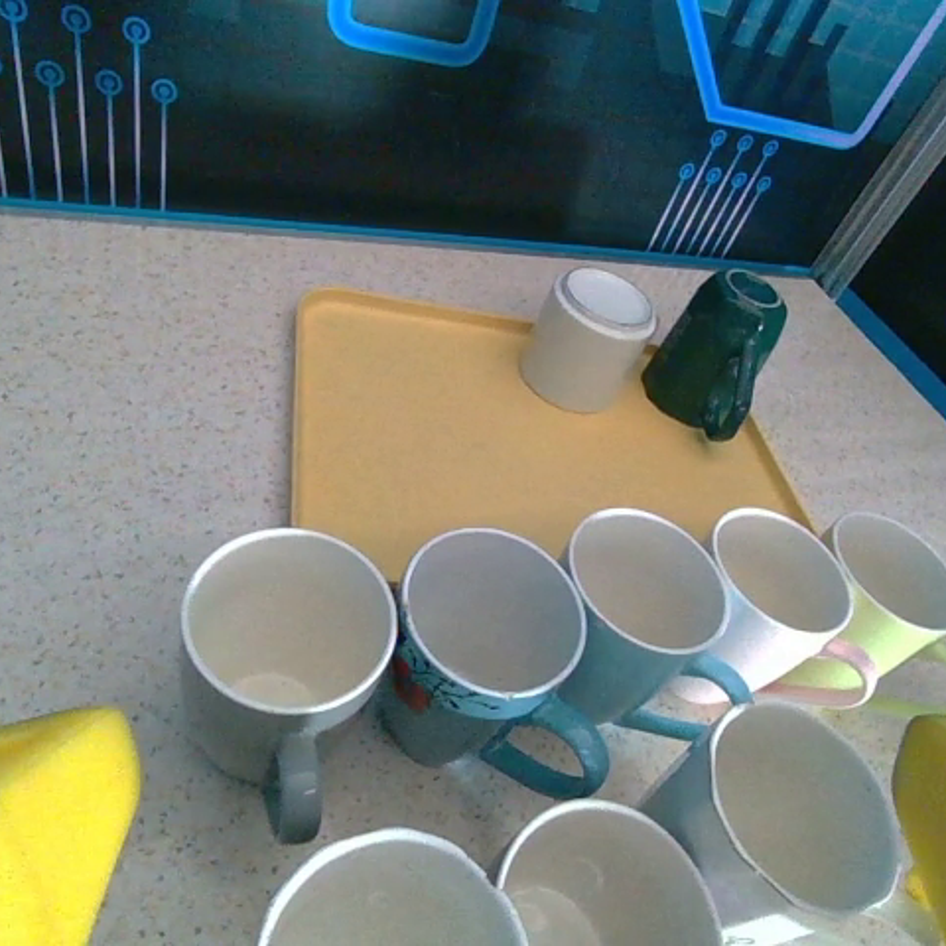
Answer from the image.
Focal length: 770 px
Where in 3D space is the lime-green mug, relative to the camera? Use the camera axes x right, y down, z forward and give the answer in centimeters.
(24.6, 7.6, 44.4)

